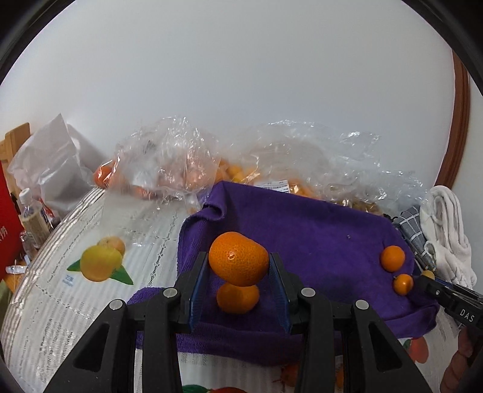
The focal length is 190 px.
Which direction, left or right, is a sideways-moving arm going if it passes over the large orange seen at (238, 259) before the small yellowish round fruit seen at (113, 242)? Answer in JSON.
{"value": "left"}
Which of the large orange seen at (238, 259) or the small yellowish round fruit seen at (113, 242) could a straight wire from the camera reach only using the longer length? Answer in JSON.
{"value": "the small yellowish round fruit"}
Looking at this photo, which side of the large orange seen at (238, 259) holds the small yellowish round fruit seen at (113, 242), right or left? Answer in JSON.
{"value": "left"}
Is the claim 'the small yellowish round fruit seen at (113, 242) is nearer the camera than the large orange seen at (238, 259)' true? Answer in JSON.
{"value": "no"}
